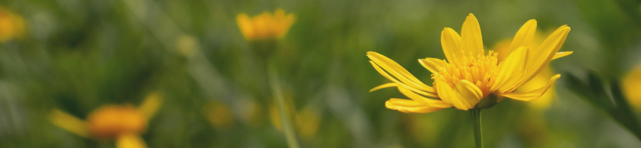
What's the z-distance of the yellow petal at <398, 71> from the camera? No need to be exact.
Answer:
18cm
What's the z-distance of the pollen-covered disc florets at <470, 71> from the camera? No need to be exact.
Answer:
19cm
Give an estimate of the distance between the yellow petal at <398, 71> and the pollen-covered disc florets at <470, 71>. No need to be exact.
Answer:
2cm
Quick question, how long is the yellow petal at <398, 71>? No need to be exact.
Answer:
2cm
